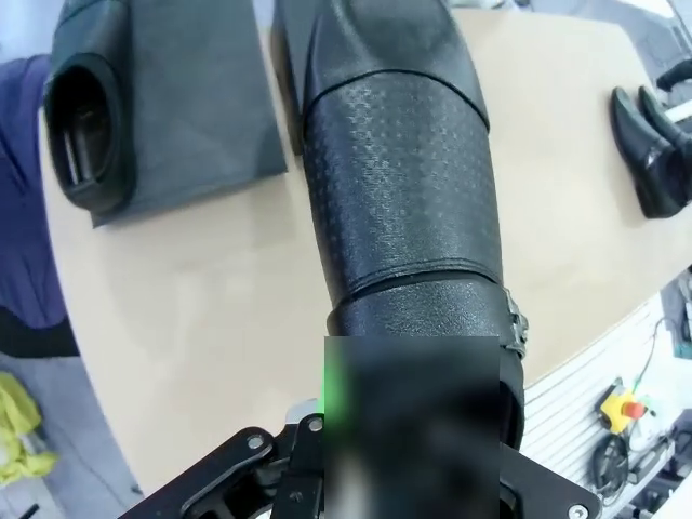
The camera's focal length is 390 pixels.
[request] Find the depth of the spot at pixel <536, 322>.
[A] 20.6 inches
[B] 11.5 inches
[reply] [A] 20.6 inches
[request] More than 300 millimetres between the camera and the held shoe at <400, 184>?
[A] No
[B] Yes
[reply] [A] No
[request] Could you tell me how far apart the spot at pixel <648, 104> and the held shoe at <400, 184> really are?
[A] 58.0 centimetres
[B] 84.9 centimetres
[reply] [B] 84.9 centimetres
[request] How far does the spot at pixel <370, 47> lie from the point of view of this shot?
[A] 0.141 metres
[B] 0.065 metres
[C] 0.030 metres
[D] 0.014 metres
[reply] [A] 0.141 metres
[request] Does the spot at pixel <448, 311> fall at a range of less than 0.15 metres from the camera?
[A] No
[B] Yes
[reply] [B] Yes
